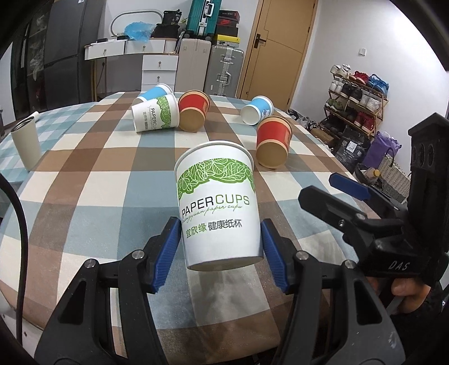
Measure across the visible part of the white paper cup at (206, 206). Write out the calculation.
Real size: about 5.5 cm
Endpoints: (179, 210), (257, 201)
Size in pixels = sqrt((257 - 179)^2 + (210 - 201)^2) = 79 px
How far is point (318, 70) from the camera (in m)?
1.82
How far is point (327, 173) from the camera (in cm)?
32.9
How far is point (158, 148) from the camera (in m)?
0.28
